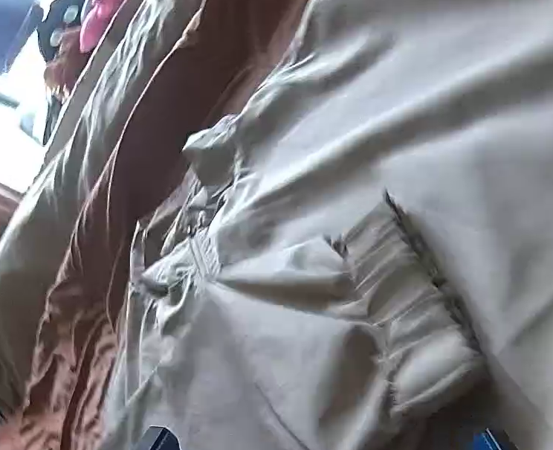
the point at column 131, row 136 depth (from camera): 60.4 cm.
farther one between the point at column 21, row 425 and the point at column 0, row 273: The point at column 0, row 273.
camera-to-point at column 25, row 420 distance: 76.0 cm.
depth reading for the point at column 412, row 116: 20.3 cm.
